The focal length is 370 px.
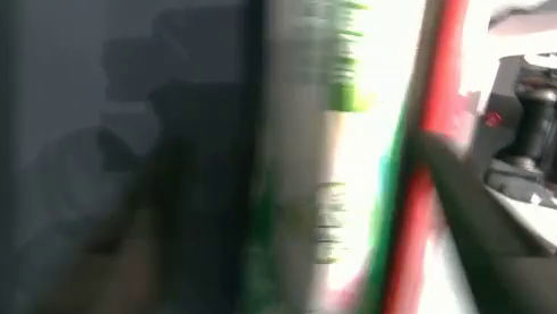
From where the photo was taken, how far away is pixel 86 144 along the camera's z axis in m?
0.14

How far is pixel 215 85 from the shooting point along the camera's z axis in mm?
141

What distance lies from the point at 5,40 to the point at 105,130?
0.05m

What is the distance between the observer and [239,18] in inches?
5.38

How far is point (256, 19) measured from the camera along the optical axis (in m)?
0.14

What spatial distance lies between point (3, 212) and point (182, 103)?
8.7cm

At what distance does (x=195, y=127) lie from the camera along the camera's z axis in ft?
0.47

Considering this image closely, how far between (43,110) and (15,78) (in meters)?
0.02

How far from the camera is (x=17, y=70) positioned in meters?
0.14

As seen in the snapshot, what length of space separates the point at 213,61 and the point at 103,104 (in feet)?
0.15

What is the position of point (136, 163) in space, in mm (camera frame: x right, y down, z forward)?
(-56, 3, 145)

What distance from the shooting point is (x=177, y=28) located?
0.450ft

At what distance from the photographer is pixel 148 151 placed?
0.14m

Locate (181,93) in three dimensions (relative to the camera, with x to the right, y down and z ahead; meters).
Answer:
(-0.037, -0.024, 0.141)
